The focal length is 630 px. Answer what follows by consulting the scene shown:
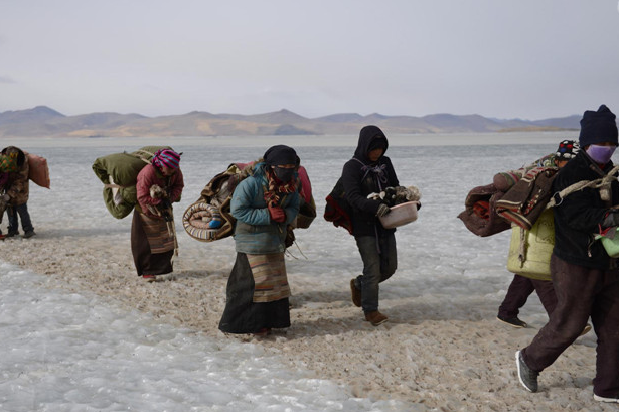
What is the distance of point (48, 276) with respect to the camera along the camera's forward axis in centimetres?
852

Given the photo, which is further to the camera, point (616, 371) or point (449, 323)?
point (449, 323)

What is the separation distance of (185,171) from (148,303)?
69.1 feet

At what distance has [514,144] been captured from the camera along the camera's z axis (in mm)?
64203

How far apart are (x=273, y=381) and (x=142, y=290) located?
130 inches

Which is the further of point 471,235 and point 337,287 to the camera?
point 471,235

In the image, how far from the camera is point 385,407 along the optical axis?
4747 millimetres

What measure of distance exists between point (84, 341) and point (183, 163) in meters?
28.8

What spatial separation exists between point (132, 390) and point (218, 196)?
7.33 feet

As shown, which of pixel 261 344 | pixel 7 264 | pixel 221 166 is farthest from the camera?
pixel 221 166

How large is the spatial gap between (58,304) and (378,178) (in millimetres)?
4042

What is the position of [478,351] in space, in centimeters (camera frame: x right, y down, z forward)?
(156, 134, 585)

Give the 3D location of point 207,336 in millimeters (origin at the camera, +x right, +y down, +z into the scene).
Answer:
(-1035, 1331, 6280)

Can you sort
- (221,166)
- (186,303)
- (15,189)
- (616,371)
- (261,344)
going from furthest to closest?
1. (221,166)
2. (15,189)
3. (186,303)
4. (261,344)
5. (616,371)

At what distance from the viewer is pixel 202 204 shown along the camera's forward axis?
21.1 feet

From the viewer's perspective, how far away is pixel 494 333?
6331 mm

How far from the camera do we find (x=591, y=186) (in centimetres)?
433

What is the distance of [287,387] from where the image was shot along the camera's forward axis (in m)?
5.08

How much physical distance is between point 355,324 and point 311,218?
1226 mm

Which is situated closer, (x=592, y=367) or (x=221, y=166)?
(x=592, y=367)

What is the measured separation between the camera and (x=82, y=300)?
24.4ft

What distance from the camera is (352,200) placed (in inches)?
239

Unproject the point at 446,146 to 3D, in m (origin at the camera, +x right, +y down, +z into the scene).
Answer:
(13.07, -5.67, 61.06)
